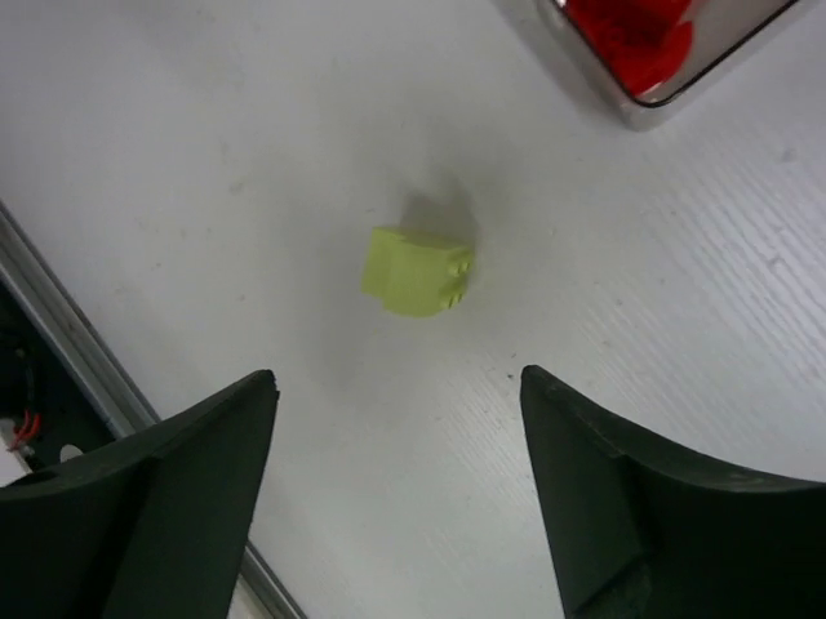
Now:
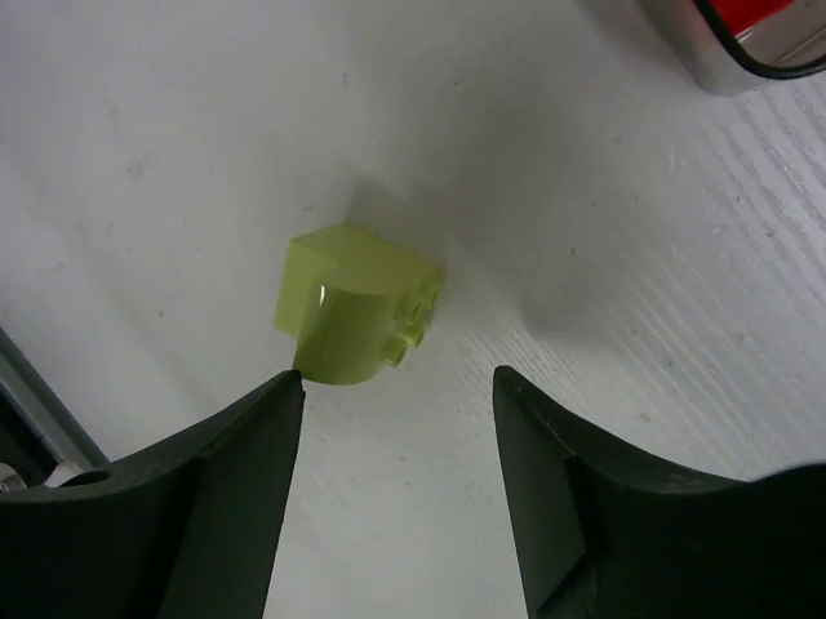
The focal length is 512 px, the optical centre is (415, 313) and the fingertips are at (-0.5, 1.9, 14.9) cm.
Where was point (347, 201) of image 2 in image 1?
[401, 205]
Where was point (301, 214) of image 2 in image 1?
[366, 214]
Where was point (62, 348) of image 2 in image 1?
[147, 335]
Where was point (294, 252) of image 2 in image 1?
[377, 236]
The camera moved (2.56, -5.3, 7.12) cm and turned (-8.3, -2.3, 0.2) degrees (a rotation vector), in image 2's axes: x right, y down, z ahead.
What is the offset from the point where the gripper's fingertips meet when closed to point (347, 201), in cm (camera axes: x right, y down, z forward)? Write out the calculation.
Same point in image 1: (401, 205)
Lens distortion: small
With the camera's turn undone = (401, 205) rotated by (8.3, 2.3, -0.2) degrees = (421, 125)
Shift in y = 125 - 201 = -76 px
Pixels from centre = 125 - 313 = -188 px
Depth = (focal length * move down - pixels from centre * move ahead) / shift = (512 * (-5.3) - (-188) * 7.12) / (-76) = (-2713.6 - (-1338.56)) / (-76) = -1375.04 / (-76) = 18.1 cm
Right of the camera = (x - centre x) * depth / focal length = (347 - 415) * 18.1 / 512 = -2.4 cm
Down from the camera = (y - centre y) * depth / focal length = (201 - 313) * 18.1 / 512 = -4.0 cm
Offset = (right, down, depth) - fingertips = (-2.4, -4.0, 18.1) - (-0.5, 1.9, 14.9) = (-1.9, -5.9, 3.2) cm
Would the fingertips close on that exact spot? no
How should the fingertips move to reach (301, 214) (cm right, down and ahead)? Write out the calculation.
Same point in image 1: (366, 214)
Lens distortion: small
With the camera's turn undone = (366, 214) rotated by (8.3, 2.3, -0.2) degrees = (385, 135)
Shift in x = 385 - 301 = 84 px
Pixels from centre = 385 - 415 = -30 px
Depth = (focal length * move right - pixels from centre * move ahead) / shift = (512 * 2.56 - (-30) * 7.12) / 84 = (1310.72 - (-213.6)) / 84 = 1524.32 / 84 = 18.1 cm
Right of the camera = (x - centre x) * depth / focal length = (301 - 415) * 18.1 / 512 = -4.0 cm
Down from the camera = (y - centre y) * depth / focal length = (214 - 313) * 18.1 / 512 = -3.5 cm
Offset = (right, down, depth) - fingertips = (-4.0, -3.5, 18.1) - (-0.5, 1.9, 14.9) = (-3.5, -5.4, 3.2) cm
Would the fingertips close on that exact spot? no
